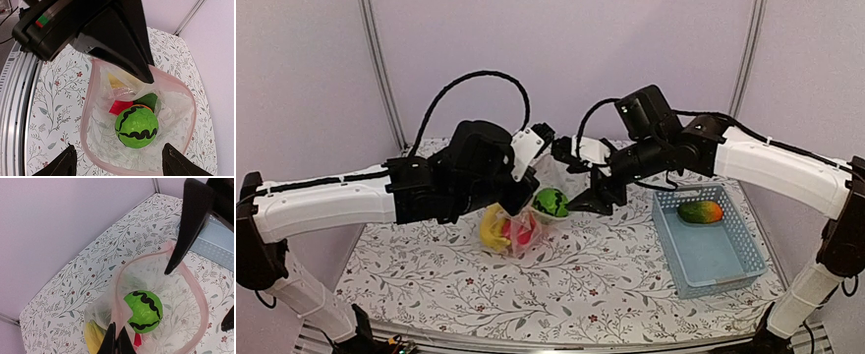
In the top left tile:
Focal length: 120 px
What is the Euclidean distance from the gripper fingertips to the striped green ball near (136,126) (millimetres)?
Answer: roughly 102mm
